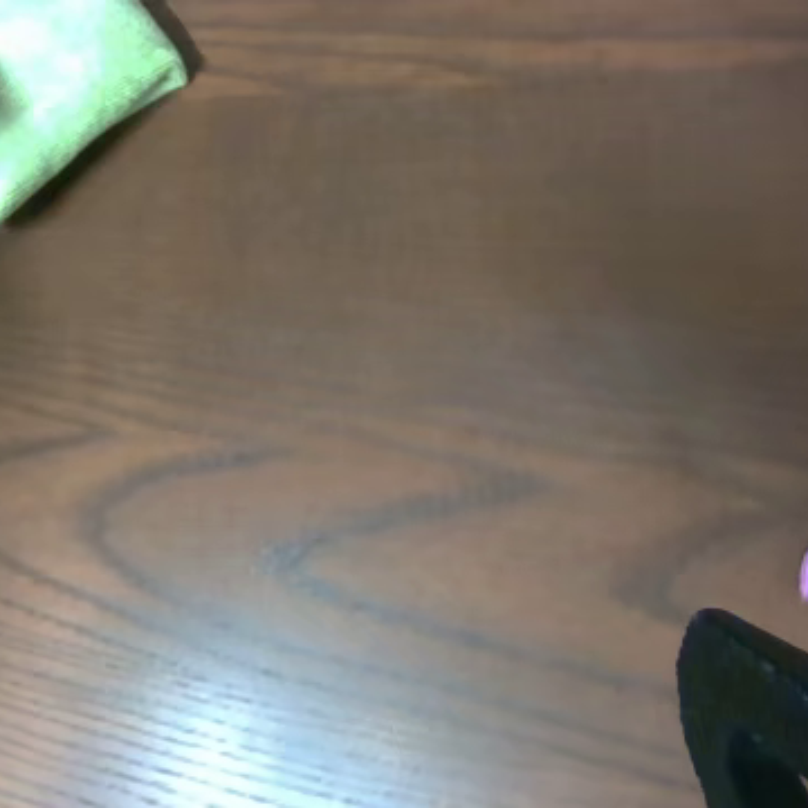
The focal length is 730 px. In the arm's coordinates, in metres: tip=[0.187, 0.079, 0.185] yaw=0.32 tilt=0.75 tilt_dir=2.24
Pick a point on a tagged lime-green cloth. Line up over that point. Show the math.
Tagged lime-green cloth: at (14, 77)
Spot straight below the gripper: (474, 626)
Offset right in the picture ≈ -0.211 m
Offset up in the picture ≈ 0.263 m
Picture right, in the arm's axes = (cos(yaw), sin(yaw)) = (cos(0.32), sin(0.32)) = (0.949, 0.315)
Picture up, in the arm's axes = (-sin(yaw), cos(yaw)) = (-0.315, 0.949)
Move = offset right × picture right + offset up × picture up = -0.211 × (0.949, 0.315) + 0.263 × (-0.315, 0.949) = (-0.283, 0.183) m
New position = tip + move = (0.187, 0.079) + (-0.283, 0.183) = (-0.096, 0.262) m
Distance to move = √((-0.283)² + 0.183²) = 0.337 m
Lined up before the move (within 0.02 m)? 0.337 ≥ 0.02, so no
